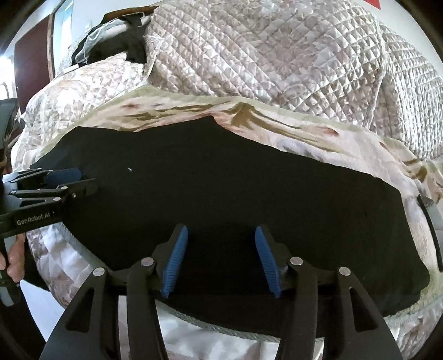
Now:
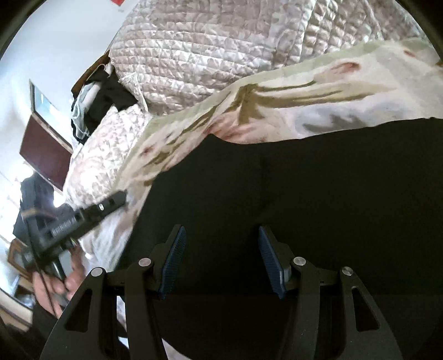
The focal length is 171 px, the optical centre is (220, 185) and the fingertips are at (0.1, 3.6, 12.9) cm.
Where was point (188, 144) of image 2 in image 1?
[178, 118]
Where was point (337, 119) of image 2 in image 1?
[308, 153]
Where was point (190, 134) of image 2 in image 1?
[180, 112]
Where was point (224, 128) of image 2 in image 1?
[218, 120]
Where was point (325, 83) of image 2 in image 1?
[307, 132]
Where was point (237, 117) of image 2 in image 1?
[231, 120]
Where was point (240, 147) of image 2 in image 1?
[234, 135]
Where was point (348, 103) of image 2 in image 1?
[319, 150]
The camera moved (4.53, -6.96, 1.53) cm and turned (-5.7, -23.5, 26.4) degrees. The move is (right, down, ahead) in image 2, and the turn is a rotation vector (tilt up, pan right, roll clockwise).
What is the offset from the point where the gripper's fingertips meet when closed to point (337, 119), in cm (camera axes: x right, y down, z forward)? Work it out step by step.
Match in image 1: (308, 153)
Lens distortion: large, but it has little effect on this depth
With the camera's turn undone = (308, 153) rotated by (5.7, 23.5, -26.4) degrees = (389, 48)
Shift in y = 48 - 119 = -71 px
Pixels from centre = 48 - 185 = -137 px
Depth = (focal length × move down - pixels from centre × move ahead) / shift = (171 × (-6.96) - (-137) × 1.53) / (-71) = (-1190.16 - (-209.61)) / (-71) = -980.55 / (-71) = 13.8 cm
Right of the camera ≈ 12.3 cm
Down from the camera ≈ -6.9 cm
Offset = (right, down, depth) - fingertips = (12.3, -6.9, 13.8) - (0.1, 3.6, 12.9) = (12.2, -10.5, 0.9) cm
If I closed now, would that point be between the fingertips? no
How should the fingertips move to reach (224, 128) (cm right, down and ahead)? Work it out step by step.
Match in image 1: (218, 120)
Lens distortion: small
With the camera's turn undone = (218, 120) rotated by (5.7, 23.5, -26.4) degrees = (254, 88)
Shift in y = 88 - 128 = -40 px
Pixels from centre = 88 - 185 = -97 px
Depth = (focal length × move down - pixels from centre × move ahead) / shift = (171 × (-6.96) - (-97) × 1.53) / (-40) = (-1190.16 - (-148.41)) / (-40) = -1041.75 / (-40) = 26.0 cm
Right of the camera ≈ 0.8 cm
Down from the camera ≈ -9.1 cm
Offset = (right, down, depth) - fingertips = (0.8, -9.1, 26.0) - (0.1, 3.6, 12.9) = (0.7, -12.7, 13.1) cm
If I closed now, would that point be between the fingertips? no
